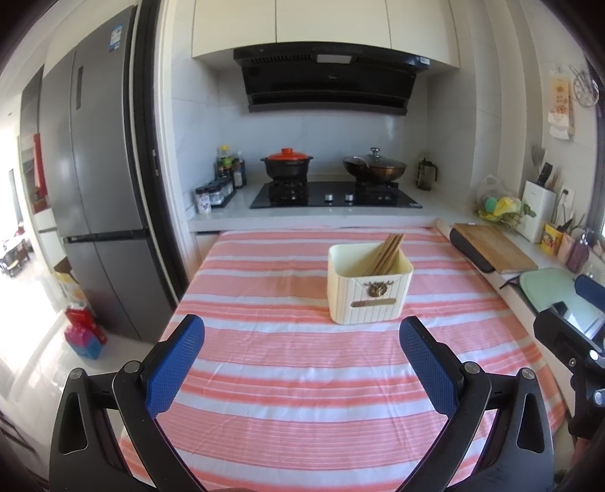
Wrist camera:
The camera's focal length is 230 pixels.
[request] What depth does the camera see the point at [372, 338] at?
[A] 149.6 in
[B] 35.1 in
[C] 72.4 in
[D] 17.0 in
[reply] D
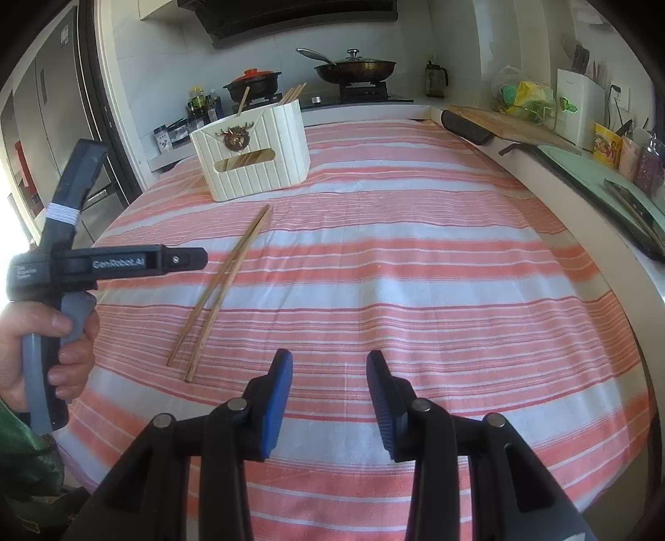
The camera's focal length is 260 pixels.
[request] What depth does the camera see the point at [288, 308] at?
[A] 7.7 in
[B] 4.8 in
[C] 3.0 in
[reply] A
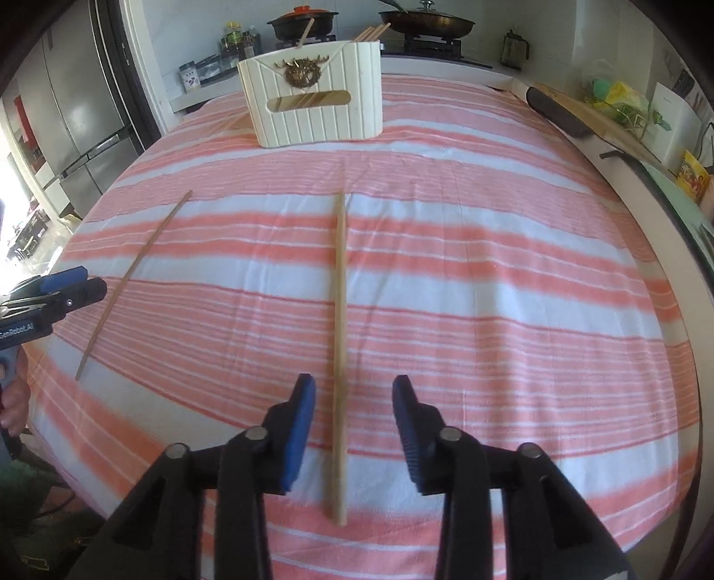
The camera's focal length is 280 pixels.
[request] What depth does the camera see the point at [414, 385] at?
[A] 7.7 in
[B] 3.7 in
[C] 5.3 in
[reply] C
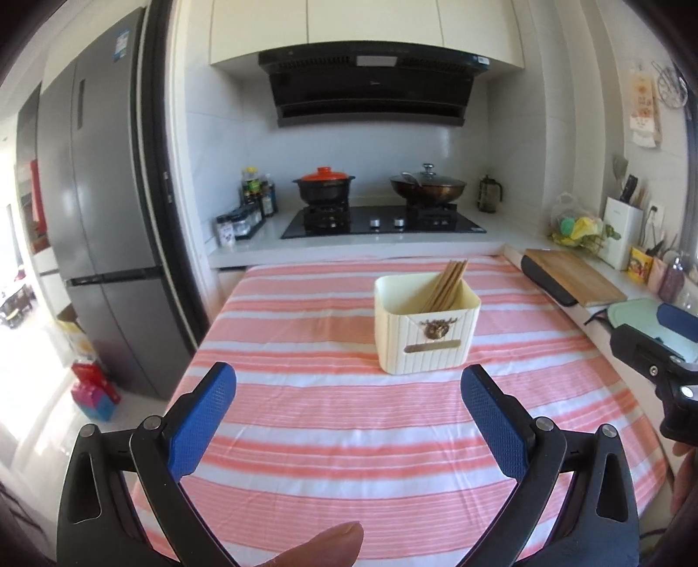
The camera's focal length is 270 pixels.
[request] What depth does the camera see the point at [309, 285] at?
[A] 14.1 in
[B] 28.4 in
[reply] B
